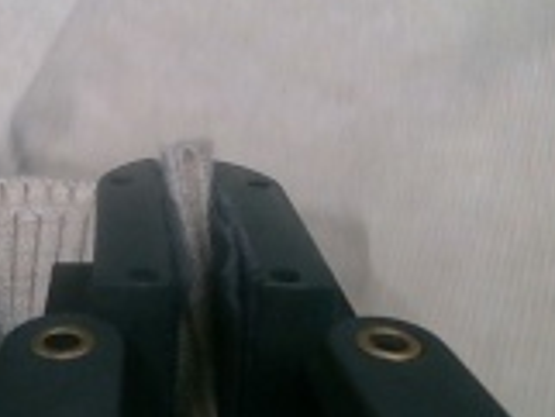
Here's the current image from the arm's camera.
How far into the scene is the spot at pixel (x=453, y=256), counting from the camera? 15.5 cm
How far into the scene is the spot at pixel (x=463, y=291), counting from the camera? 15.1 cm
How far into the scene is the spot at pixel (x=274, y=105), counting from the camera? 17.8 cm
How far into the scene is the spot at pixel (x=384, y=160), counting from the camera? 16.9 cm
